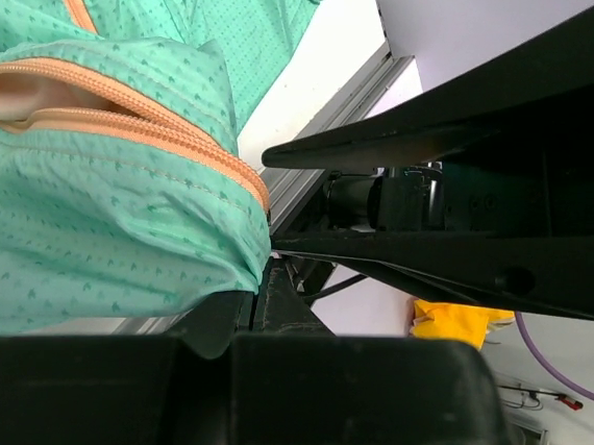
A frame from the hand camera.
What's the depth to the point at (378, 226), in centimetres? 40.1 cm
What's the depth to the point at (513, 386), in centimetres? 236.7 cm
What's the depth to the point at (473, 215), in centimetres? 15.8 cm
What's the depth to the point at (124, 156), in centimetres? 10.9 cm
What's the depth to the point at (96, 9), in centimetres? 22.9 cm
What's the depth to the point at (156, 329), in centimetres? 31.8 cm
